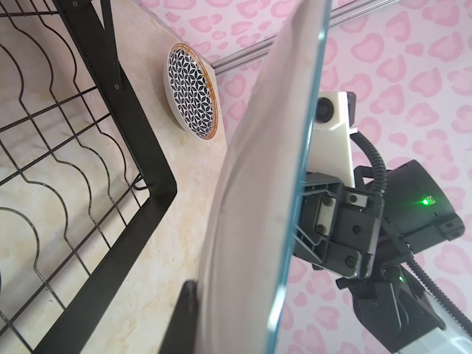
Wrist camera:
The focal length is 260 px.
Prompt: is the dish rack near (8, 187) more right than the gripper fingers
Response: No

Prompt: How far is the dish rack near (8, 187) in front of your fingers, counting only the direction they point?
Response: Approximately 13.1 cm

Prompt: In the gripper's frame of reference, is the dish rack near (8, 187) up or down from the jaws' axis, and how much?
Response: Down: 4.9 cm

